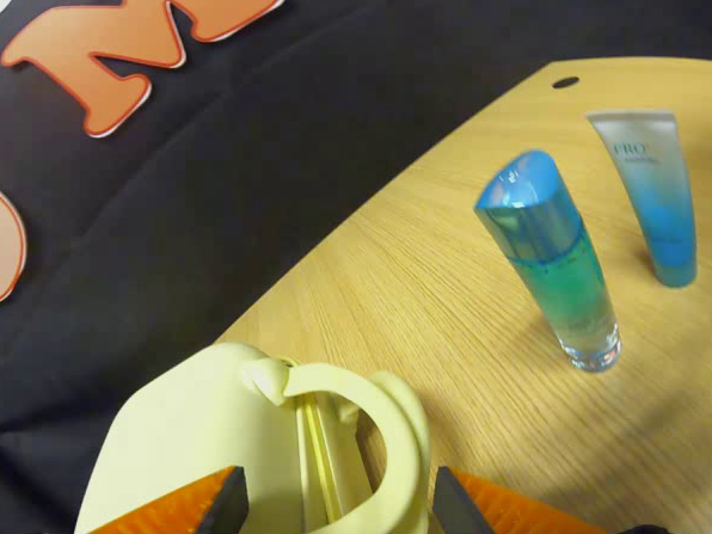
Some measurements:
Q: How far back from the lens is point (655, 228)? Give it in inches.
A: 7.1 in
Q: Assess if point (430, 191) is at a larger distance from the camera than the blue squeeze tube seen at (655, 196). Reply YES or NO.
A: YES
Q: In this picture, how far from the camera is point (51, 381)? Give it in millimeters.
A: 568 mm
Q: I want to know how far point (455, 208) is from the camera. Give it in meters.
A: 0.480 m
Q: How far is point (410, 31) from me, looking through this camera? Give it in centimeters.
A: 54.9 cm
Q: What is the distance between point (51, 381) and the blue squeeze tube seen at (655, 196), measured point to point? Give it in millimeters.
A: 939 mm
